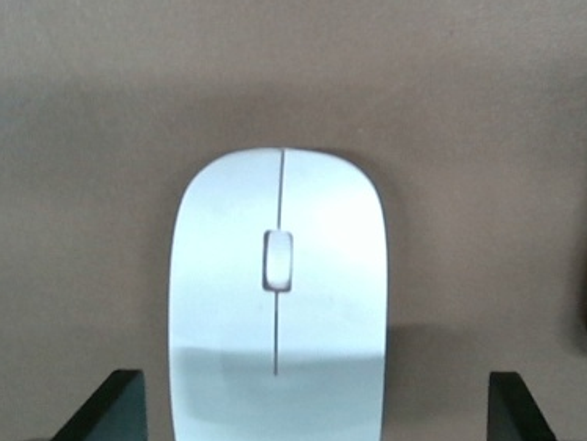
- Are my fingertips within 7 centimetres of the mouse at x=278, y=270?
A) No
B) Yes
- B) Yes
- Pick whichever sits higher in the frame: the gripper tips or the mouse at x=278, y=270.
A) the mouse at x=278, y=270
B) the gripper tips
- A) the mouse at x=278, y=270
